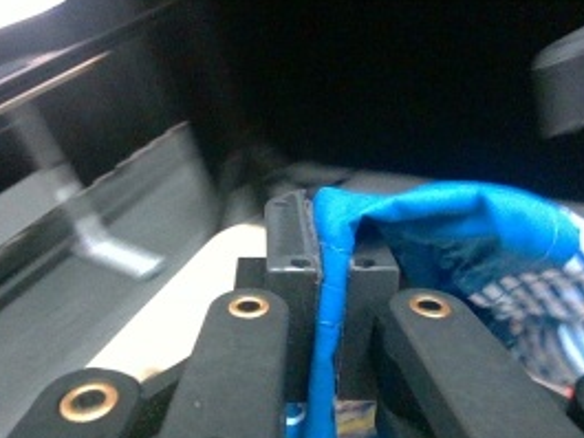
**Question:** What's the camera depth reading for the spot at (261, 150), in feet?
**Answer:** 5.2 feet

**Question:** Compare the depth of the spot at (276, 179) and the spot at (223, 287). Which is farther?
**Answer:** the spot at (276, 179)

**Question:** Range to the spot at (84, 1), in feet?
**Answer:** 6.7 feet

**Question:** I'd like the distance from the camera to the spot at (91, 245). Measure in feet.
**Answer:** 5.9 feet

**Question:** Compute the depth of the spot at (82, 331) in camera coordinates. Measure in feet.
**Answer:** 4.9 feet

**Question:** depth from camera for the spot at (14, 122)
Measure in feet.
**Answer:** 5.0 feet

**Question:** what's the real distance the spot at (91, 245) to the spot at (82, 331)
Measure in feet.
**Answer:** 1.3 feet

